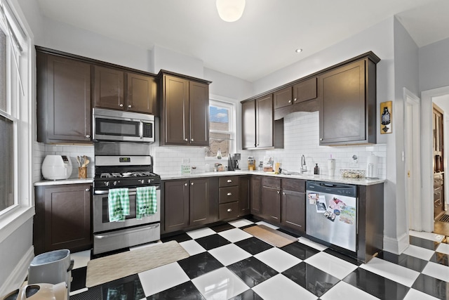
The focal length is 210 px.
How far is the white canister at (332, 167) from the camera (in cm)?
322.6
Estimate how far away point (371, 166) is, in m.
2.822
